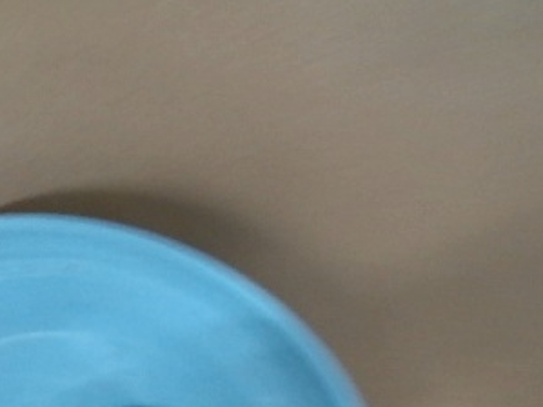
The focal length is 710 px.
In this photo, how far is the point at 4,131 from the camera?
0.201m

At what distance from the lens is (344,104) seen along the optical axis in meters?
0.205

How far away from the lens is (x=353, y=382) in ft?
0.710

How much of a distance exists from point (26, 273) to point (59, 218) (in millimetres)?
31

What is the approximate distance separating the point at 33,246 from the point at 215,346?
6.0cm

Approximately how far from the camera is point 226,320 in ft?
0.652

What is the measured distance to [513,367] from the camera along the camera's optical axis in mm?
220

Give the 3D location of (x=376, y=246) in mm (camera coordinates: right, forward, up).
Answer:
(31, 212, -13)

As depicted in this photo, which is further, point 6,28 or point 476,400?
point 476,400

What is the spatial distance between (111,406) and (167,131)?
0.280 feet

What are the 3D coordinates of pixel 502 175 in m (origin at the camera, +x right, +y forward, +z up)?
(0.067, 0.210, 0.008)

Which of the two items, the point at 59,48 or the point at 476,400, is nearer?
the point at 59,48

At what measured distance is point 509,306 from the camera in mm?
217

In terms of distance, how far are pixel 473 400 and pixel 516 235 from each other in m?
0.054

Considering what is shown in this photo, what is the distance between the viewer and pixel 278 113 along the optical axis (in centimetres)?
20.4

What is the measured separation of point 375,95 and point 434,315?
6.9cm

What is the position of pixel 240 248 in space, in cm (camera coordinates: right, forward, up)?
(-0.9, 21.0, -1.4)

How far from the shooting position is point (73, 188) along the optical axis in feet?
0.670

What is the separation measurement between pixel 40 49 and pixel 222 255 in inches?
3.04

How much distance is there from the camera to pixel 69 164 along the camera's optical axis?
0.203 m
